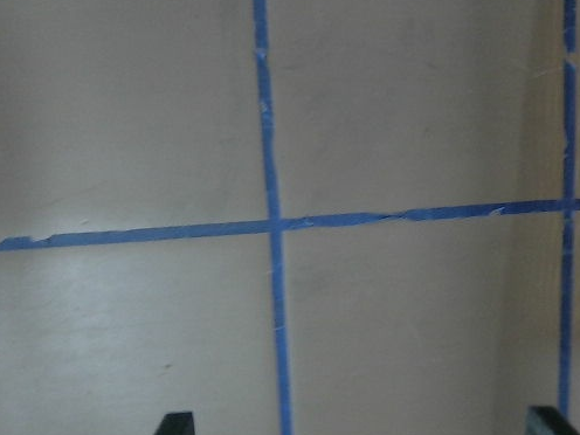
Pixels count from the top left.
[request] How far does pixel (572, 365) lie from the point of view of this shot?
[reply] 44.3 centimeters
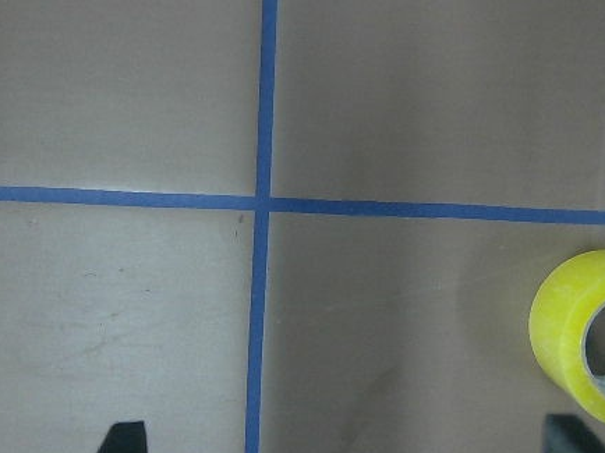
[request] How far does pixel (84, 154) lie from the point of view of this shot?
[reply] 43.5 centimeters
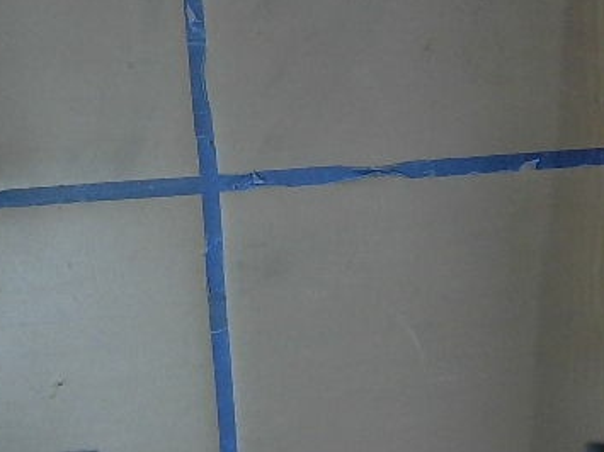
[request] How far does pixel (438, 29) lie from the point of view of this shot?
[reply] 42.2 centimeters
